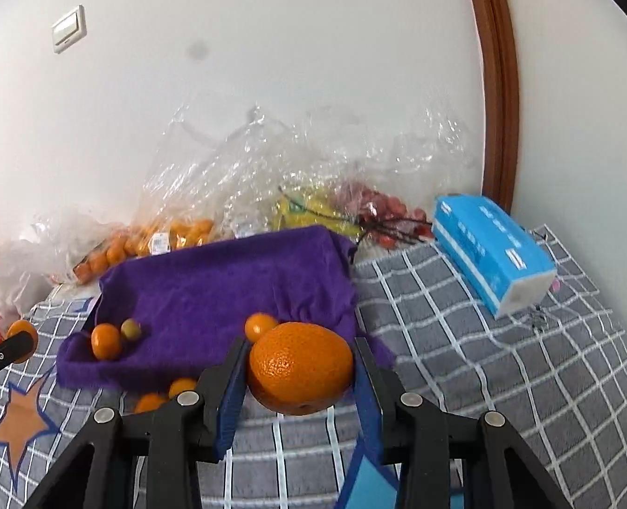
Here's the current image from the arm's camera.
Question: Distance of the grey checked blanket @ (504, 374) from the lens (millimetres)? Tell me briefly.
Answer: I'd estimate 183 mm.

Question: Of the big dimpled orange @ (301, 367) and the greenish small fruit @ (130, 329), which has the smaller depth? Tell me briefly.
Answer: The nearer one is the big dimpled orange.

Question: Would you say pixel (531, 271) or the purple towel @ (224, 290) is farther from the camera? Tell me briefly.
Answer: The purple towel @ (224, 290) is the farther one.

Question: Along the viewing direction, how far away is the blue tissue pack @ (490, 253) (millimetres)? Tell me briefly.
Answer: Looks like 249 mm.

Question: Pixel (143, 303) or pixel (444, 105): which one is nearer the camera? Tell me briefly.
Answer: Going with pixel (143, 303).

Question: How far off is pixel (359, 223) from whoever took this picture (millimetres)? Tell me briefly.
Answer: It's 397 mm away.

